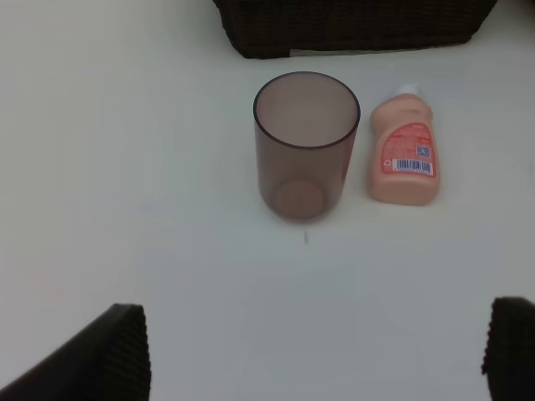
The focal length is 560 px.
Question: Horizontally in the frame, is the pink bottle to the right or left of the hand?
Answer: right

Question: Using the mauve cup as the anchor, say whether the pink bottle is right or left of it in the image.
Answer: right

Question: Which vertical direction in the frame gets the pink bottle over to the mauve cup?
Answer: up

